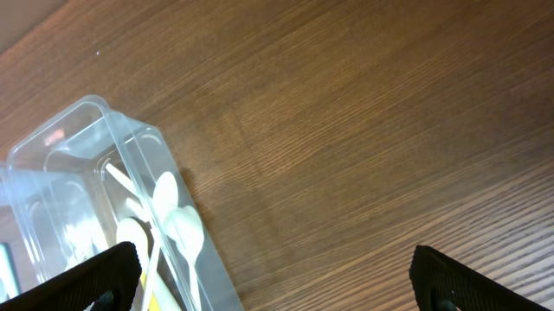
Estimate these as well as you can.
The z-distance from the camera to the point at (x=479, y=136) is 28.3 centimeters.
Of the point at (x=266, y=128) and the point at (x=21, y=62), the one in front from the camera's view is the point at (x=266, y=128).
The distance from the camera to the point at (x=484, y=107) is 28.5 centimeters.
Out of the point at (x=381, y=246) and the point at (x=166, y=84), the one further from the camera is the point at (x=166, y=84).
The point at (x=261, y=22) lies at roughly 34.6 centimeters from the camera.
